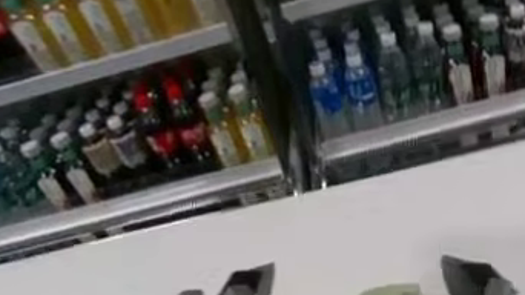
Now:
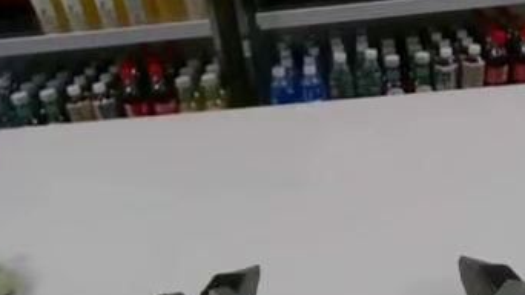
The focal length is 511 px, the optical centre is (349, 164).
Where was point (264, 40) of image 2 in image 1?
[294, 33]
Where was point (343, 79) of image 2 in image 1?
[394, 64]
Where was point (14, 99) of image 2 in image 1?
[25, 151]
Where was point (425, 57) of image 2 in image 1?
[493, 21]
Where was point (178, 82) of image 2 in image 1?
[203, 101]
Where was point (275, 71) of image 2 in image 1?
[313, 69]
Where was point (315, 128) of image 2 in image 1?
[440, 219]
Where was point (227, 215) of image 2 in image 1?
out of view
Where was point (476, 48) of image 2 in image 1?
out of view
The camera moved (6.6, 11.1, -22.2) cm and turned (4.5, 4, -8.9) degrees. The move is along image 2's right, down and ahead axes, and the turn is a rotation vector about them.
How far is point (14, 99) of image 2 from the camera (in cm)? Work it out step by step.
Match in image 1: (25, 151)
Lens distortion: small
With the camera's turn undone = (25, 151) rotated by (-4.5, -4, 8.9) degrees = (-23, 136)
Shift in x = -23 - 14 = -37 px
Pixels from centre = -23 - 349 = -372 px
Depth = (focal length * move right - pixels from centre * move ahead) / shift = (511 * 6.6 - (-372) * (-22.2)) / (-37) = (3372.6 - 8258.4) / (-37) = -4885.8 / (-37) = 132.0 cm
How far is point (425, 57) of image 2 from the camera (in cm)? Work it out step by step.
Match in image 1: (493, 21)
Lens distortion: small
With the camera's turn undone = (493, 21) rotated by (-4.5, -4, 8.9) degrees = (470, 86)
Shift in x = 470 - 425 = 45 px
Pixels from centre = 470 - 349 = 121 px
Depth = (focal length * move right - pixels from centre * move ahead) / shift = (511 * 6.6 - 121 * (-22.2)) / 45 = (3372.6 - (-2686.2)) / 45 = 6058.8 / 45 = 134.6 cm
